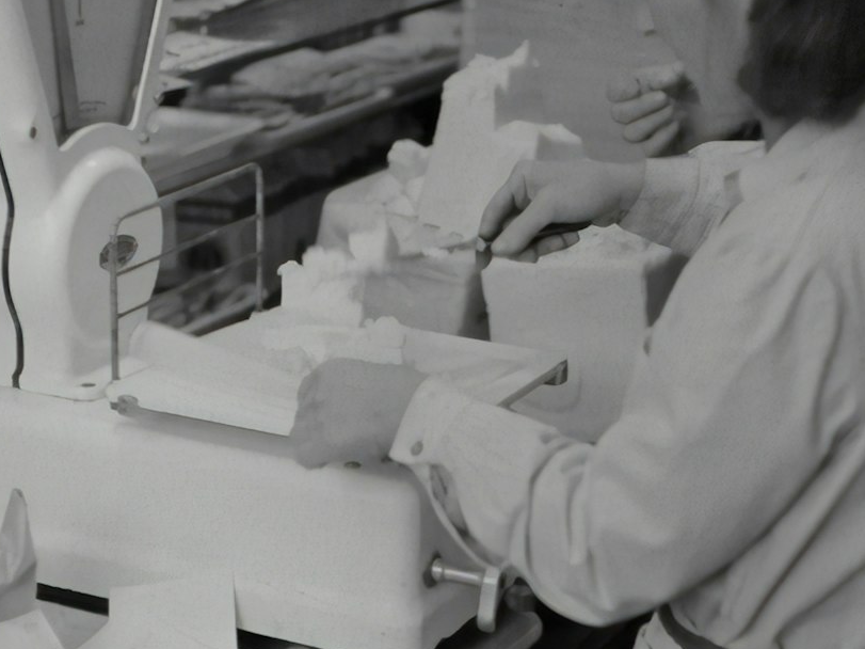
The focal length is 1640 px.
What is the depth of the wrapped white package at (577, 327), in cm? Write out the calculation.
Endpoints: (611, 227), (528, 416)
Actual size ≈ 20.6 cm
Apparent size = sqrt((611 - 528)^2 + (416 - 227)^2) = 206 px
Depth = focal length * actual size / apparent size = 1640 * 20.6 / 206 = 164.0 cm
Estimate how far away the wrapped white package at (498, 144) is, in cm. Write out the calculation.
Endpoints: (525, 44), (454, 241)
Actual size ≈ 22.7 cm
Apparent size = sqrt((525 - 454)^2 + (241 - 44)^2) = 209 px
Depth = focal length * actual size / apparent size = 1640 * 22.7 / 209 = 178.1 cm
